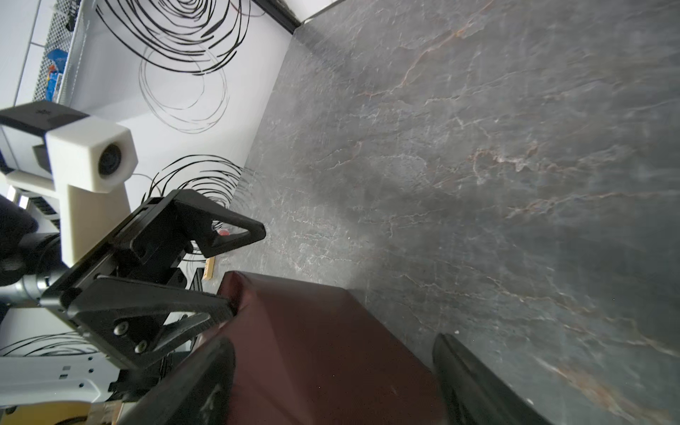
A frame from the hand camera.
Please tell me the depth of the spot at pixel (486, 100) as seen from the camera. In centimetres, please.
19.6 centimetres
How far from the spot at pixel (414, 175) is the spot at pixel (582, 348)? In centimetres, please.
15.5 centimetres
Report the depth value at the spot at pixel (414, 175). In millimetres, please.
232 millimetres
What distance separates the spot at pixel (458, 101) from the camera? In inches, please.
8.5 inches
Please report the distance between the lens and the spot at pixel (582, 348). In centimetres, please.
12.5 centimetres
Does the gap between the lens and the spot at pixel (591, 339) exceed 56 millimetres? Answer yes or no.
Yes
